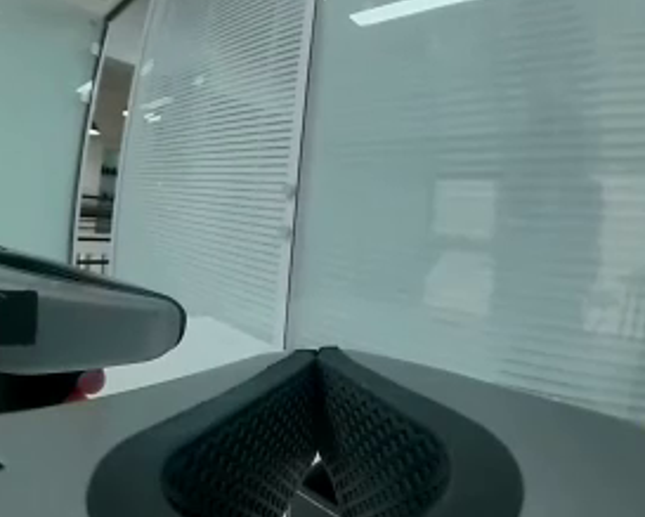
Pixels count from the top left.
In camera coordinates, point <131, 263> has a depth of 142.3 centimeters.
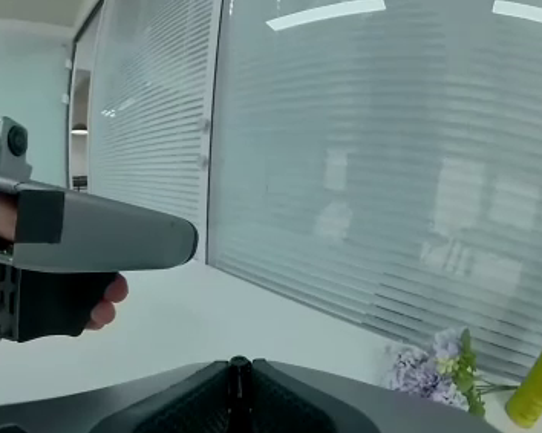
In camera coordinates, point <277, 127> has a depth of 48.3 centimeters.
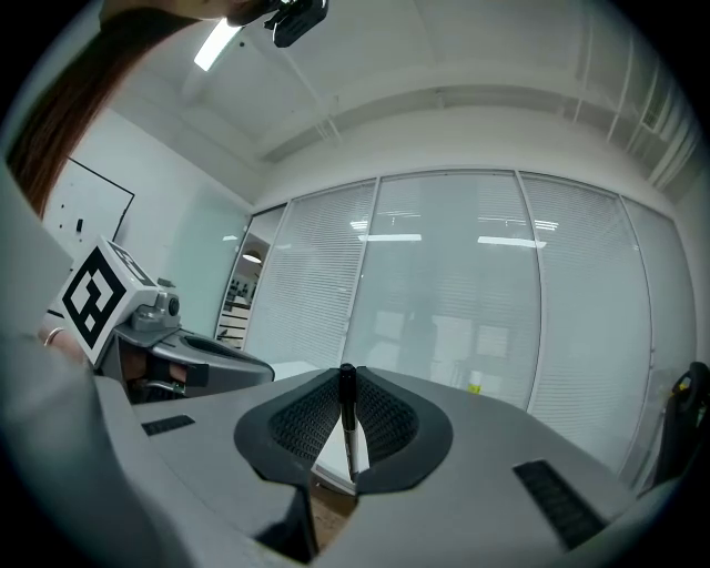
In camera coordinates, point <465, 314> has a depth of 79.2 centimeters.
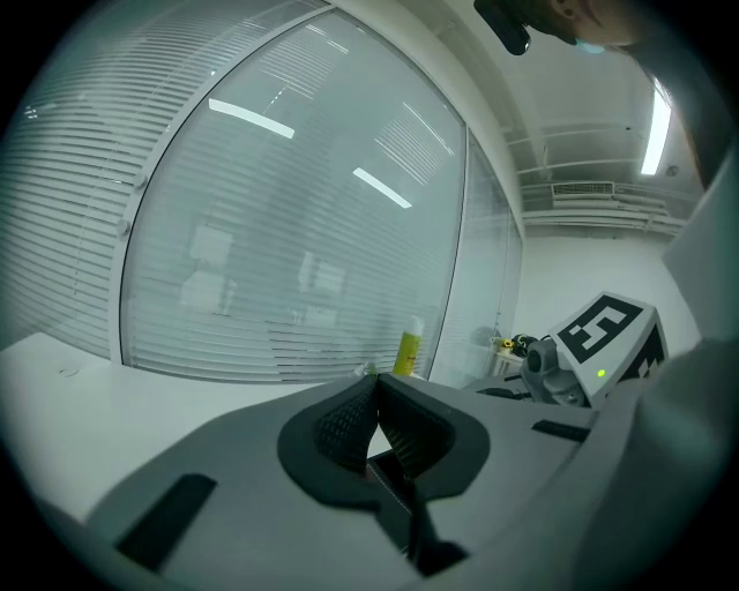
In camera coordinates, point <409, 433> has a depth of 7.1 centimeters.
